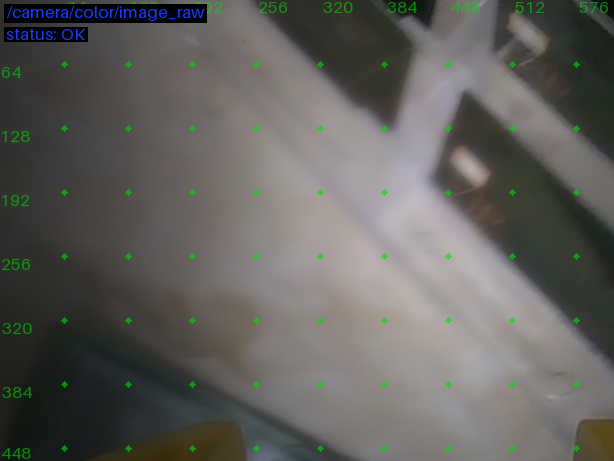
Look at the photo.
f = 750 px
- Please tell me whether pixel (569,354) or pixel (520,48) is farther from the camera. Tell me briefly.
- Pixel (569,354) is further away.
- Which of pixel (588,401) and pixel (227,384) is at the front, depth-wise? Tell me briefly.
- Pixel (588,401) sits closer.
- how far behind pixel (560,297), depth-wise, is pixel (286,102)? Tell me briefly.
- About 6.9 centimeters.
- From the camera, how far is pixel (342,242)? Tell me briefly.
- About 25.6 centimeters.
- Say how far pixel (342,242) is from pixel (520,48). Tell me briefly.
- Somewhere around 10.1 centimeters.
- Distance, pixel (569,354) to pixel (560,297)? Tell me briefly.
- I'd say 3.8 centimeters.
